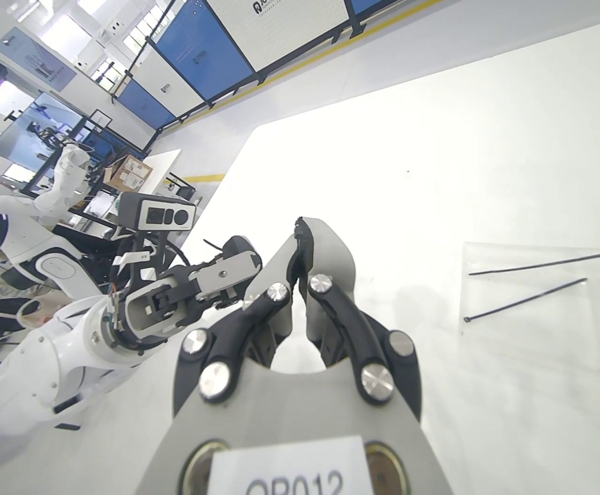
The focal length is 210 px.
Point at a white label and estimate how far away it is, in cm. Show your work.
Pixel: (332, 466)
Opposite edges: (211, 465), (367, 465)
Size in the image = 367 - 211 = 156 px
Actual size ≈ 3.3 cm
Depth = focal length × actual size / size in the image = 210 × 3.3 / 156 = 4.4 cm
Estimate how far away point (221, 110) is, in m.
2.93
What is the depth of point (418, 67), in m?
1.38
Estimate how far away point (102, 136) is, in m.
3.37
